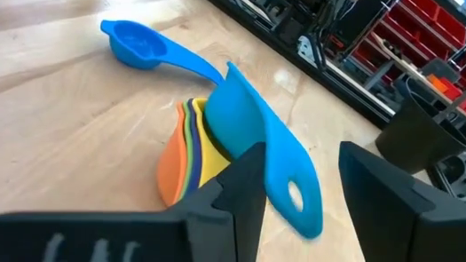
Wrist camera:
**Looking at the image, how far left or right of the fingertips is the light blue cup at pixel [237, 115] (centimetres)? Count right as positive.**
-2.9

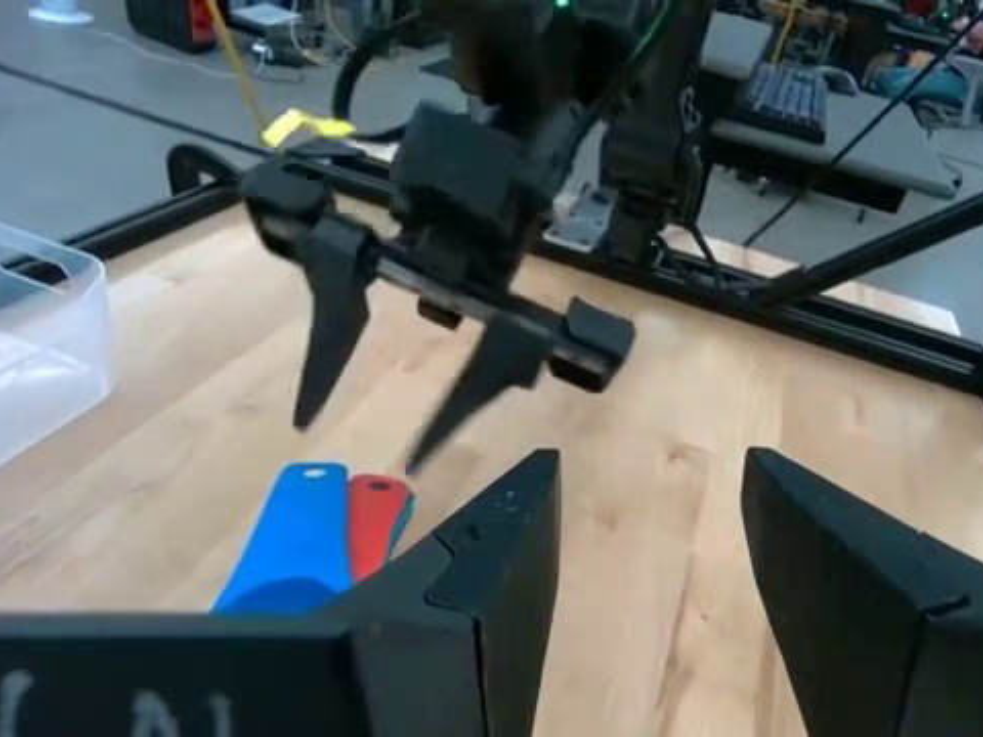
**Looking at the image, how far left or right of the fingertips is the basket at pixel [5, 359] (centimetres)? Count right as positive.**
-32.0

